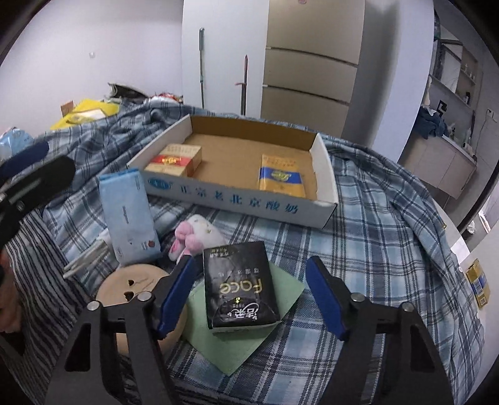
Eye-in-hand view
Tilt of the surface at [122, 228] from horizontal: 43 degrees
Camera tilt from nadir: 46 degrees
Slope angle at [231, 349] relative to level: 6 degrees
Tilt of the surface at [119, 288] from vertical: 86 degrees
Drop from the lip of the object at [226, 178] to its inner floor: 0.039 metres
